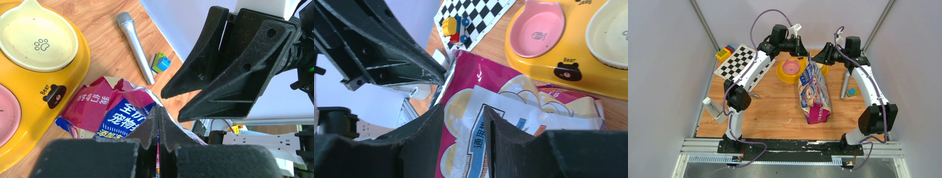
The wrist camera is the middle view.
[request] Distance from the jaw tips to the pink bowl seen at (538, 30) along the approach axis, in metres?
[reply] 0.272 metres.
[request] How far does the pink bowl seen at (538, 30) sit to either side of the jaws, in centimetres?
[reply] Right 17.2 centimetres.
